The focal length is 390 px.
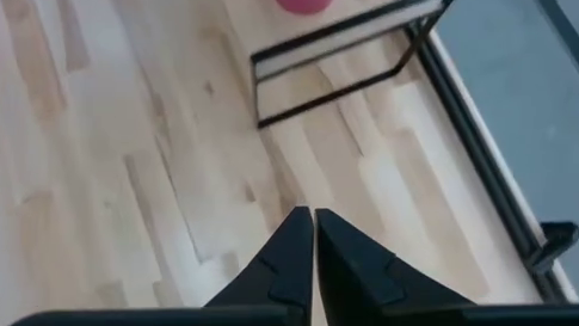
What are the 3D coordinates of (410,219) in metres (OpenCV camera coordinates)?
(0.148, 0.069, 0.480)

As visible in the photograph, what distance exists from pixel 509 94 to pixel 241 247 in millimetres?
1391

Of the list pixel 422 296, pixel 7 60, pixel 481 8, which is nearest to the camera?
pixel 422 296

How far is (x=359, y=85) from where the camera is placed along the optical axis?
1.687 ft

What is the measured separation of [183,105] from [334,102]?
0.641 feet

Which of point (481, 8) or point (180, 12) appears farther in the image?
point (481, 8)

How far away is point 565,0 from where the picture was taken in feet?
5.169

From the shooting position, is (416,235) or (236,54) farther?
(236,54)

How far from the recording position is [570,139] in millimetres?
1452

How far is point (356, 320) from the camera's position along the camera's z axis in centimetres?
7.3

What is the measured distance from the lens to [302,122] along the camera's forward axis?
0.499 meters

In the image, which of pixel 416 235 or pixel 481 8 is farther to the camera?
pixel 481 8

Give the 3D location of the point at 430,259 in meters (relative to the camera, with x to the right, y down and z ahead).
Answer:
(0.169, 0.116, 0.470)

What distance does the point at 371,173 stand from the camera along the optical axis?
1.609 feet

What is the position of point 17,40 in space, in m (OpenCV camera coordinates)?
(-0.354, -0.160, 0.494)

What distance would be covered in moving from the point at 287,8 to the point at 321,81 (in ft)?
0.533

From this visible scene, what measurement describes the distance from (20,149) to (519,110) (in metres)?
1.564

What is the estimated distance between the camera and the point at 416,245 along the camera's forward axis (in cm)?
47.3

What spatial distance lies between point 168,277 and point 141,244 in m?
0.051

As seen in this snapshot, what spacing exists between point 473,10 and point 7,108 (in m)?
1.606

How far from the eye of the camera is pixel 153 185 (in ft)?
1.532

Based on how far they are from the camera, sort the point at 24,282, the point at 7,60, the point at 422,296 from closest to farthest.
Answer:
1. the point at 422,296
2. the point at 24,282
3. the point at 7,60

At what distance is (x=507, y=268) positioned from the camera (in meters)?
0.473
